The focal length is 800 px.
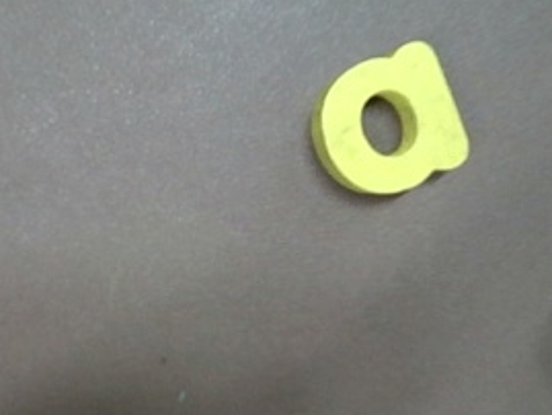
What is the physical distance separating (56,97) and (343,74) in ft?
0.18

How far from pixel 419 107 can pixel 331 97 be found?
0.054ft

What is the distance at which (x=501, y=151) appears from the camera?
16.4cm

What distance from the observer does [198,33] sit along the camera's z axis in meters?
0.15

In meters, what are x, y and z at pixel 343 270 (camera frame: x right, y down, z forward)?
(0.013, 0.012, 0.157)

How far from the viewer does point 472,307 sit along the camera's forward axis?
0.533 ft

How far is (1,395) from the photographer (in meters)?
0.14

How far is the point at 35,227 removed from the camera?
14.5 cm

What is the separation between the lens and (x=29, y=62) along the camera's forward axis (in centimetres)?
14.5

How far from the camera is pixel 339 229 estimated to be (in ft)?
0.52

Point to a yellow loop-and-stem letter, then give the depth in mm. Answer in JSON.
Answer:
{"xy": [390, 118], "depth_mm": 159}

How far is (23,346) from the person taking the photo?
0.14 m

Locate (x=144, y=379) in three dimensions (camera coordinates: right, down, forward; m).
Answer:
(-0.025, 0.033, 0.149)

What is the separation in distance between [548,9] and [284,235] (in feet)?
0.22
